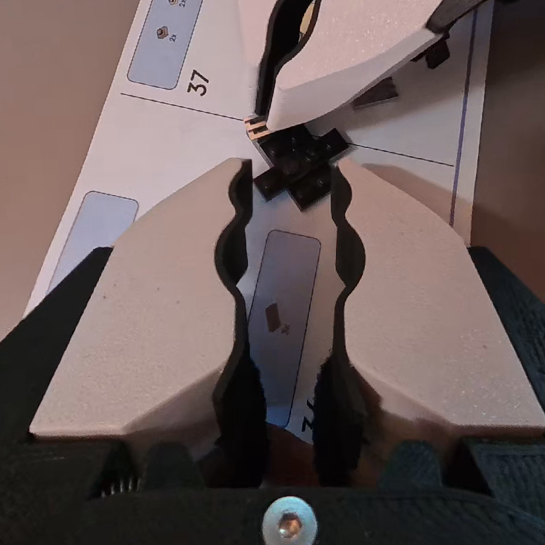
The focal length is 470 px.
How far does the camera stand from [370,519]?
0.054m

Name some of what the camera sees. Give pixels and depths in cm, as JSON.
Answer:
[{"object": "open instruction booklet", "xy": [157, 125], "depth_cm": 15.2}]

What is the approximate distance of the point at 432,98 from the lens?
15.6 centimetres

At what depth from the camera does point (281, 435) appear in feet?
0.467

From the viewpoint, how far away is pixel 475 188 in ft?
0.501

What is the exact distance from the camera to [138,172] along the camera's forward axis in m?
0.150

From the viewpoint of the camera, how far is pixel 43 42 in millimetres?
154

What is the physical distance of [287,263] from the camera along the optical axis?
0.148 metres

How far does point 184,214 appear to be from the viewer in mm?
104
